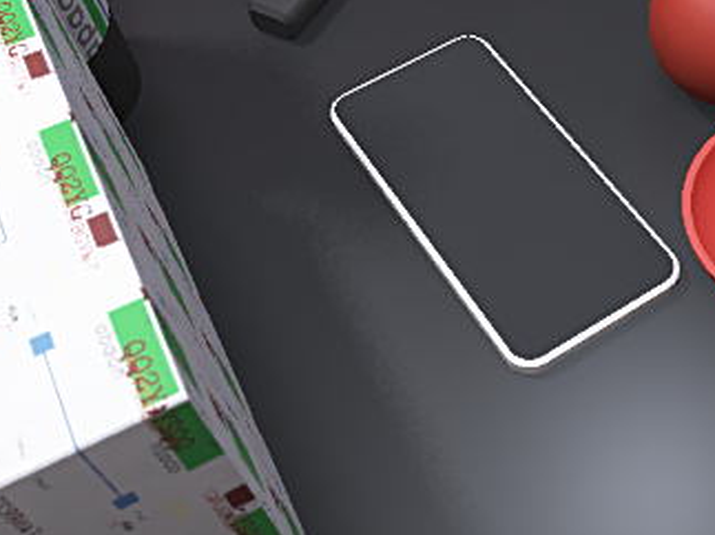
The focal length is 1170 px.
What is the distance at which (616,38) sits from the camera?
51.0 centimetres

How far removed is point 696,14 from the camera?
0.434 metres

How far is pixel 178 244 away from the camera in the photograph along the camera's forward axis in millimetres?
491

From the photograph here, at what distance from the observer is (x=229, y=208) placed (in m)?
0.497

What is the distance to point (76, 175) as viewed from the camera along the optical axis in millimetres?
291

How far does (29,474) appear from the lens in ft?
0.823
